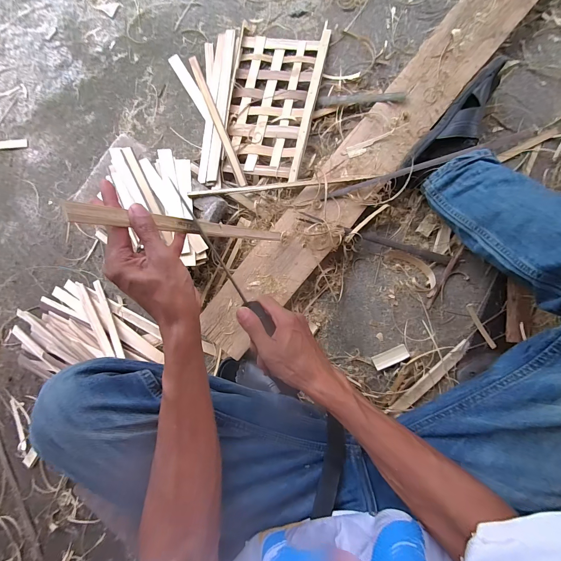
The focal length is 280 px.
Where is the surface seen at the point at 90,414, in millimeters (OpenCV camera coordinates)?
(-193, 136, 287)

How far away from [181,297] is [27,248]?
70.7cm

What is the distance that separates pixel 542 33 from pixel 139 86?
3.028ft

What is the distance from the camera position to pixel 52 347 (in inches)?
25.80

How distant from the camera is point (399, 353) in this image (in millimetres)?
589

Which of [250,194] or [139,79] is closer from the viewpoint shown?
[250,194]

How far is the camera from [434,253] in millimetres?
587

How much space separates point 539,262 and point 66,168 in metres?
0.997

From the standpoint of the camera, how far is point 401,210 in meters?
0.614

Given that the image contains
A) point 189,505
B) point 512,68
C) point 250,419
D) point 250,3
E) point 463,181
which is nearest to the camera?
point 189,505

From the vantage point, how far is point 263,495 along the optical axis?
0.343 meters

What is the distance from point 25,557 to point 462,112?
1.323 meters

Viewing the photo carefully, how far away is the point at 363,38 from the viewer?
646 millimetres

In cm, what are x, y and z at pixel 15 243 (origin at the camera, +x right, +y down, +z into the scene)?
(-67.8, -9.5, 72.2)

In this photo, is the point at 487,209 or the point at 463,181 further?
the point at 463,181

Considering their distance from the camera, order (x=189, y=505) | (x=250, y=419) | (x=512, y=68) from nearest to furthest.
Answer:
(x=189, y=505), (x=250, y=419), (x=512, y=68)

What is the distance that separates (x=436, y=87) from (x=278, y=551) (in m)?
0.777

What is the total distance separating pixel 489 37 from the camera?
0.556 meters

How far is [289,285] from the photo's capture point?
587mm

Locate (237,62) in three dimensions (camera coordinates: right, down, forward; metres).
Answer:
(-0.102, -0.522, 0.675)

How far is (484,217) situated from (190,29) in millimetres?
807

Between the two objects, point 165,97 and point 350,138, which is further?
point 165,97

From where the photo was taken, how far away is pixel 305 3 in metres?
0.670
